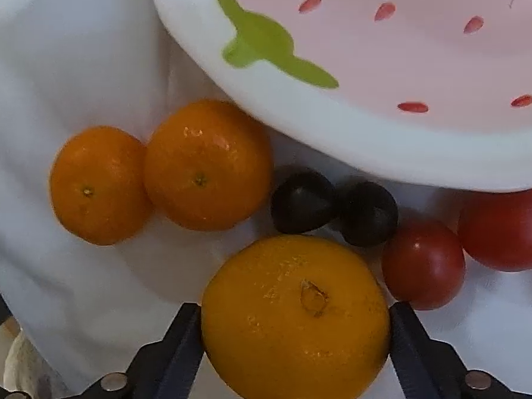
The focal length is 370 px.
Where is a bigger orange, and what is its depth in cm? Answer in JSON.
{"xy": [296, 318], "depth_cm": 9.4}
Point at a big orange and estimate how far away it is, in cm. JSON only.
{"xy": [209, 162], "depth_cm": 10.4}
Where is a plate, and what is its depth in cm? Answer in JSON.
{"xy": [434, 36], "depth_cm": 10.5}
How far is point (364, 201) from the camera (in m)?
0.113
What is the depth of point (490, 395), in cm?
6.7
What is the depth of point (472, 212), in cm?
10.5
